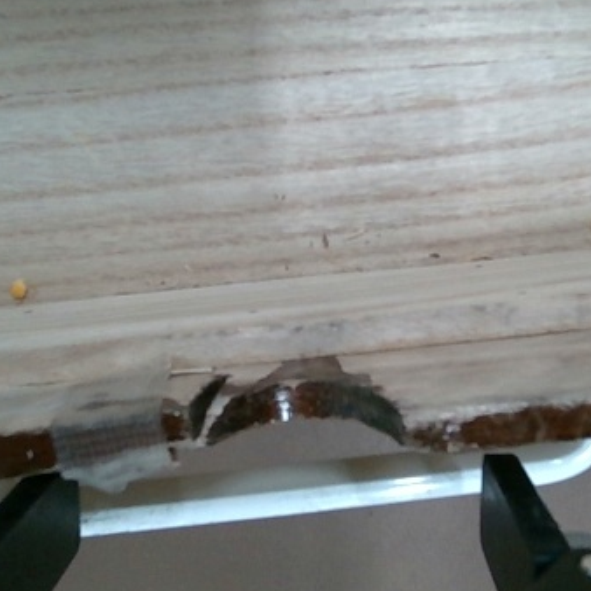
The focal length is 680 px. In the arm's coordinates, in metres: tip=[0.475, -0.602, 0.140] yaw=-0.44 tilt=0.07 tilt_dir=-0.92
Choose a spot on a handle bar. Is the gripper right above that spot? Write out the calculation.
Handle bar: at (282, 488)
Going straight down, the gripper lands at: (278, 428)
Offset right in the picture ≈ 0.000 m
Offset up in the picture ≈ -0.009 m
Picture right, in the arm's axes = (cos(yaw), sin(yaw)) = (cos(-0.44), sin(-0.44)) = (0.905, -0.426)
Picture up, in the arm's axes = (-sin(yaw), cos(yaw)) = (0.426, 0.905)
Move = offset right * picture right + offset up * picture up = 0.000 * (0.905, -0.426) + (-0.009) * (0.426, 0.905) = (-0.004, -0.008) m
Target = tip + move = (0.475, -0.602) + (-0.004, -0.008) = (0.471, -0.610) m
Length of the move = sqrt((-0.004)^2 + (-0.008)^2) = 0.009 m
Lined up (within 0.02 m)? 0.009 < 0.02, so yes
